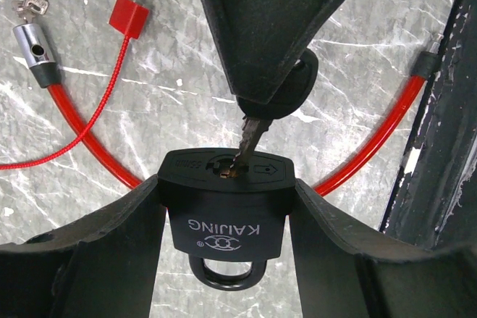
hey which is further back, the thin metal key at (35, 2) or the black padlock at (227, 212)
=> The thin metal key is further away.
